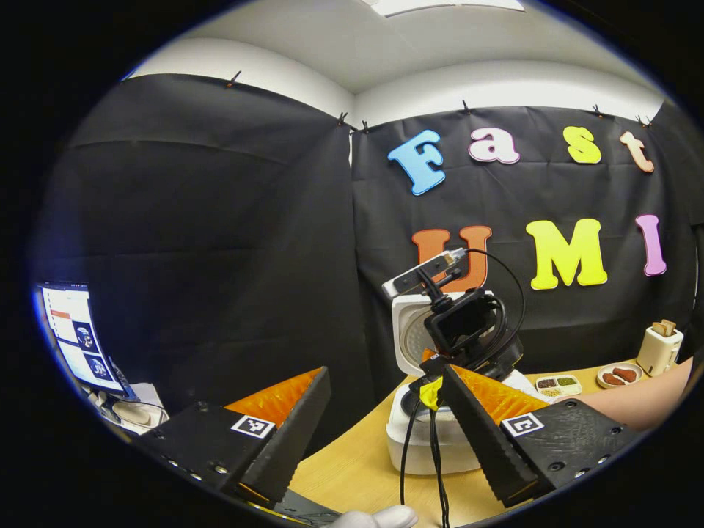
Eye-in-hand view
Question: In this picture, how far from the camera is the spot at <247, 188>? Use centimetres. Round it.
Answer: 65 centimetres

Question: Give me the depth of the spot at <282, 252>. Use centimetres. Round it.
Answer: 76 centimetres

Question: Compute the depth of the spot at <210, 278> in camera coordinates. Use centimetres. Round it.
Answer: 58 centimetres

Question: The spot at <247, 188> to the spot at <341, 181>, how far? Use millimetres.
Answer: 448 millimetres

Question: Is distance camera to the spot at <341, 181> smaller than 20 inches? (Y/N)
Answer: N

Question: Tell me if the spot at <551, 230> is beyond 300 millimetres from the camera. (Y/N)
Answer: Y

